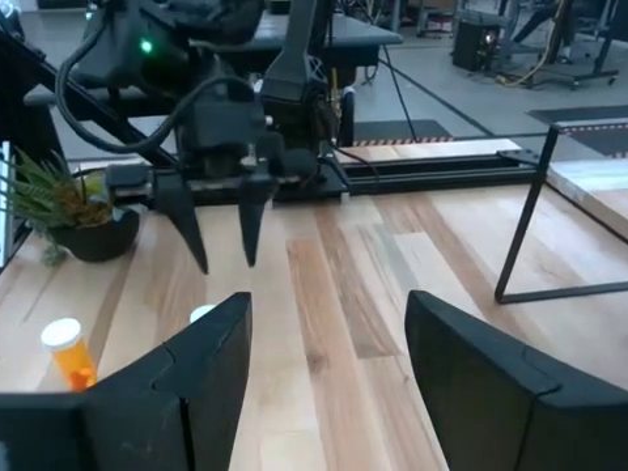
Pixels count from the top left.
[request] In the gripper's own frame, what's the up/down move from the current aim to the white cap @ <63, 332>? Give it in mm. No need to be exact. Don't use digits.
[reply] Down one hundred eighteen millimetres
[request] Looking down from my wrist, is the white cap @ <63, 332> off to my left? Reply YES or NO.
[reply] YES
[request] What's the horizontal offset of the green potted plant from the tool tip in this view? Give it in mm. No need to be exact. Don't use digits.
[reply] Left two hundred forty-three millimetres
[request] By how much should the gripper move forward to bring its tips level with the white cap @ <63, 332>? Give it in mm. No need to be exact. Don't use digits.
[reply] One hundred sixty-eight millimetres
